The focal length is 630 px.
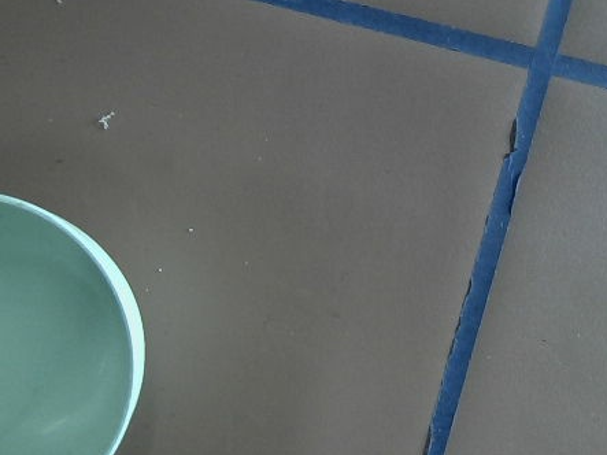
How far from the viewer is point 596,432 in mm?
288

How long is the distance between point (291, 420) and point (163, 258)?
0.098 meters

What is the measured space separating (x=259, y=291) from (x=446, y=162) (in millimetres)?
106

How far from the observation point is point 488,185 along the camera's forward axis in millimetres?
290

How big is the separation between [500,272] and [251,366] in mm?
126

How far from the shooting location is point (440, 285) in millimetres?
293

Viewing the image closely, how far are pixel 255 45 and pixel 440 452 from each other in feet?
0.689

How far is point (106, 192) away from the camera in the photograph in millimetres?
307

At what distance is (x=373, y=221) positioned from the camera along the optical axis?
11.62 inches

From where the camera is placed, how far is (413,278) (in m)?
0.294

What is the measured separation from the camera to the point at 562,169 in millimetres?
286

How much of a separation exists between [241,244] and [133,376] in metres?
0.079

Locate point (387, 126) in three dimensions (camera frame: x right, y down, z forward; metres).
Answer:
(0.039, -0.047, 0.293)

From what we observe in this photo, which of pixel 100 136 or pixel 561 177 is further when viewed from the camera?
pixel 100 136

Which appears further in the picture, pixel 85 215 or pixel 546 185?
pixel 85 215

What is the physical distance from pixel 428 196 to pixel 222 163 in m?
0.098

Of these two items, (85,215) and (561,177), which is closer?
(561,177)

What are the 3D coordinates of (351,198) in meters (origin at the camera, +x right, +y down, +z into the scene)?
(0.022, -0.014, 0.296)

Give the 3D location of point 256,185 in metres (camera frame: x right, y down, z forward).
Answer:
(-0.022, -0.020, 0.300)

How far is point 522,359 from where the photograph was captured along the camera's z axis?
0.954ft

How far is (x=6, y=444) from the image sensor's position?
0.941ft
